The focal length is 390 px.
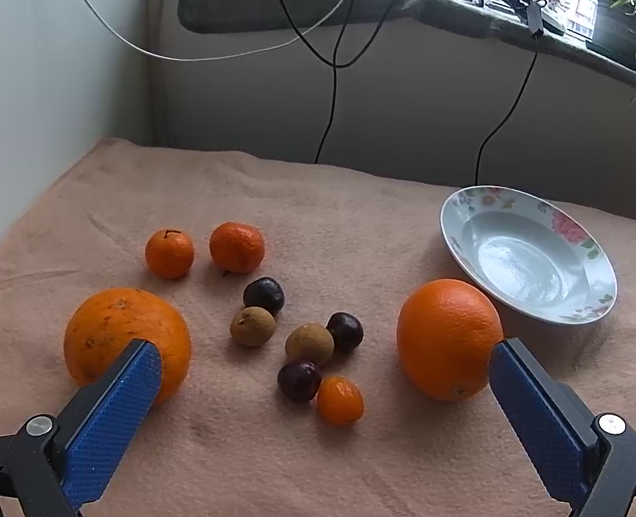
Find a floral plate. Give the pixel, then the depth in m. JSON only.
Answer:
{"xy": [591, 289], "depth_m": 0.283}

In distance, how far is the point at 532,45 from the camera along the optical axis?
41.6 centimetres

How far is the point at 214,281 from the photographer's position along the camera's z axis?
277 millimetres

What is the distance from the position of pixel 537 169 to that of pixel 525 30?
0.222 m

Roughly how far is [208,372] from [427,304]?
0.440ft

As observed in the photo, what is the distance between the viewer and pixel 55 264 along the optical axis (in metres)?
0.259

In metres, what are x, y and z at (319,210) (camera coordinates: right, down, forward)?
(0.002, -0.043, 0.347)

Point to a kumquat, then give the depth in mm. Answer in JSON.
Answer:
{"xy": [340, 400], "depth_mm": 198}

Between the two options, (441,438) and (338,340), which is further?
(338,340)

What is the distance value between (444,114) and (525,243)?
0.239 m

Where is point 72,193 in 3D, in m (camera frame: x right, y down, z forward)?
(-0.239, -0.058, 0.322)

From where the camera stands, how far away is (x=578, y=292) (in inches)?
11.34

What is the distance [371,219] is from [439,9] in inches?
11.93

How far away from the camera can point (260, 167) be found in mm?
393

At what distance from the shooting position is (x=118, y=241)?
0.289 metres

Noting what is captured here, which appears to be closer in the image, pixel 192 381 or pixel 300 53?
pixel 192 381

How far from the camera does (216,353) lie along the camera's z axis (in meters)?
0.233

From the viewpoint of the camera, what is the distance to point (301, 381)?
0.677 feet

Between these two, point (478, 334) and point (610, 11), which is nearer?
point (478, 334)
